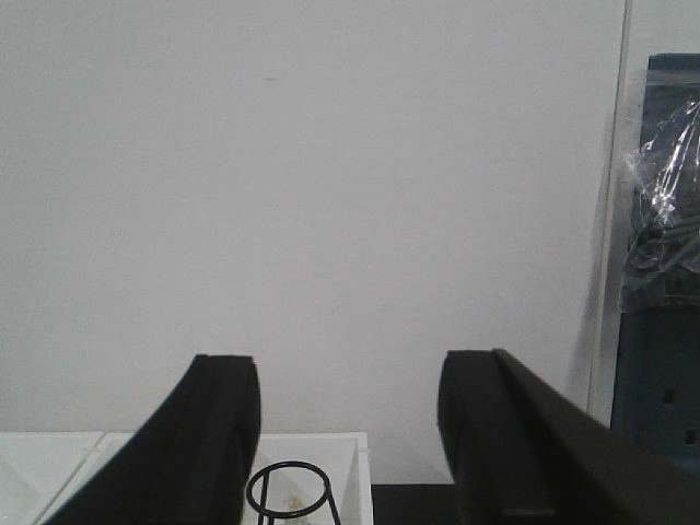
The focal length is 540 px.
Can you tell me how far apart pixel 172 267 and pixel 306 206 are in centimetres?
18.8

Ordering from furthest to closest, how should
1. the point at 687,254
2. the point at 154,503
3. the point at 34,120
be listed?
the point at 34,120 > the point at 687,254 > the point at 154,503

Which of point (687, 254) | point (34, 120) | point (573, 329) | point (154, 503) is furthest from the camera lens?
point (573, 329)

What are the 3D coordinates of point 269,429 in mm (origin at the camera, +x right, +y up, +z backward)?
(-110, -247, -726)

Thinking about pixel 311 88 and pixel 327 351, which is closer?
pixel 311 88

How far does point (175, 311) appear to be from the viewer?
691 millimetres

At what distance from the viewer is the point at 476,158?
659 millimetres

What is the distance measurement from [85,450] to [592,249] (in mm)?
669

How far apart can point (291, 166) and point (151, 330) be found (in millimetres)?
280

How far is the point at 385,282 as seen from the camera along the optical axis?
2.246 feet

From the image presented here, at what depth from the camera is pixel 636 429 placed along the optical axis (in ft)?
2.266

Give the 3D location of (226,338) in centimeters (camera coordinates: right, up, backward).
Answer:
(-16.1, -12.0, -69.9)

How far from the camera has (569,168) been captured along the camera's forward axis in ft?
2.171

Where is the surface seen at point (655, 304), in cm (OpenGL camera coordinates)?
(33.6, -6.5, -60.0)

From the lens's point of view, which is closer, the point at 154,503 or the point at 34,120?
the point at 154,503

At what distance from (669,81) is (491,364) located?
2.108ft

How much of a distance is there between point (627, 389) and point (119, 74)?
0.728 m

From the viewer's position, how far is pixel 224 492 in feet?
0.262

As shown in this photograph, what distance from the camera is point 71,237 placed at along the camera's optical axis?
67.2 cm

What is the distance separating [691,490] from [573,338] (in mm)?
685

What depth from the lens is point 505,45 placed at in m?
0.634

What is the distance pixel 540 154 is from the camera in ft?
2.160

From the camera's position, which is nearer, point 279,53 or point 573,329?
point 279,53
